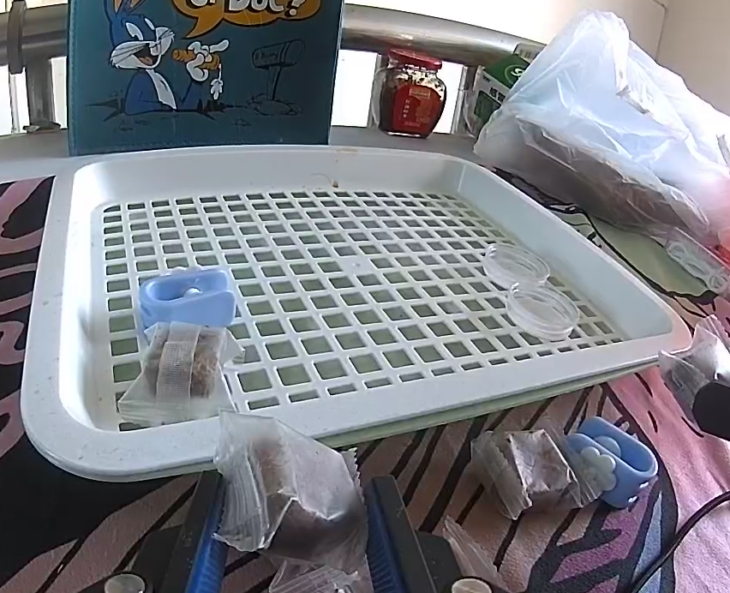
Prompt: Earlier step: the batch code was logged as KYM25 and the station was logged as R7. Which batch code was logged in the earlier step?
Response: KYM25

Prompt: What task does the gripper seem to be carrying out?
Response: Moving small wrapped packets

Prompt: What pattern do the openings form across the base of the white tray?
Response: A grid of squares

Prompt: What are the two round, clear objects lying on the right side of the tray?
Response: They look like small, clear plastic lids or shallow dishes.

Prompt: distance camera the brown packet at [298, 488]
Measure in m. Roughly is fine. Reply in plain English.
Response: It's 0.10 meters away.

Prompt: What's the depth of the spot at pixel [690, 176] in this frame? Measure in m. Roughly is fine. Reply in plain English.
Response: Somewhere near 0.45 meters.

